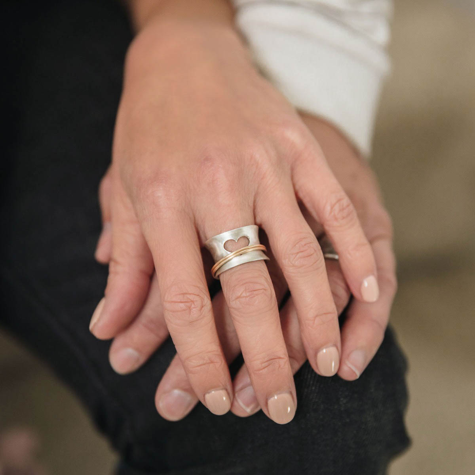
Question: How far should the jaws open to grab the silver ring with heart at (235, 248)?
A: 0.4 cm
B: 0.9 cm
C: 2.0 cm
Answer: C

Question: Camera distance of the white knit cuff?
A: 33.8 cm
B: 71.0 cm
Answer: A

